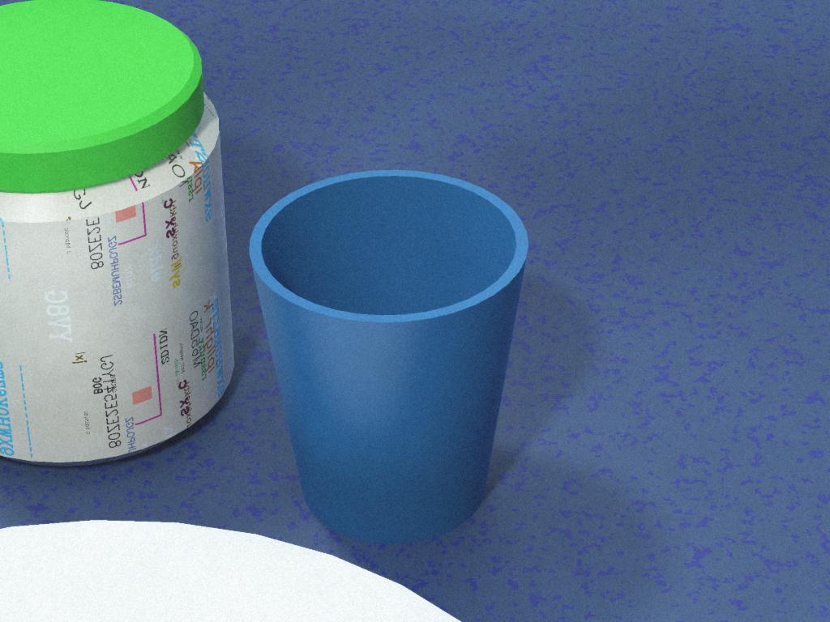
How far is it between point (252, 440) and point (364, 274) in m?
0.059

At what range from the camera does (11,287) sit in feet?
2.126

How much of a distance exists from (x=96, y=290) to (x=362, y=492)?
8.5 centimetres

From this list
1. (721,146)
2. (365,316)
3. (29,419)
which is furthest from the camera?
(721,146)

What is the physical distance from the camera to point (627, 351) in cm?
72.8

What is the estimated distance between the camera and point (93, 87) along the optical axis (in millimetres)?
651

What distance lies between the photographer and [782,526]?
26.10 inches

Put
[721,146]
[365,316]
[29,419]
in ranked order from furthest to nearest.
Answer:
[721,146]
[29,419]
[365,316]

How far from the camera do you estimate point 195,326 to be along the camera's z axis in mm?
678

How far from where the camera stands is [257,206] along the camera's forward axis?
2.607ft

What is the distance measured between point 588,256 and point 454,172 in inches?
2.50

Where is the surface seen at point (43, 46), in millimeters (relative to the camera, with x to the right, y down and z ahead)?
(-98, -70, 670)

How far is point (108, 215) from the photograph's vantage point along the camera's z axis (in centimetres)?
64.0

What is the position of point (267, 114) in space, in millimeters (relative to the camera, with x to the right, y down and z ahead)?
(-49, -65, 842)

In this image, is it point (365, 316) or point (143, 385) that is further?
point (143, 385)

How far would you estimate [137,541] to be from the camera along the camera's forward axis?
63.4cm

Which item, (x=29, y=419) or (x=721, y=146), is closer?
(x=29, y=419)

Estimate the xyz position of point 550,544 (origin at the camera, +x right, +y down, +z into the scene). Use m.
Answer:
(0.035, 0.060, 0.658)

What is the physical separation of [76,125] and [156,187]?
2.6 centimetres

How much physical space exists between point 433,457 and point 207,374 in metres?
0.081

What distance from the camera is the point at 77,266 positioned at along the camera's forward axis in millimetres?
645

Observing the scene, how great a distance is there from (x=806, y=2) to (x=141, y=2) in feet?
0.775

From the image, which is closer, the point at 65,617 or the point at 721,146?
the point at 65,617
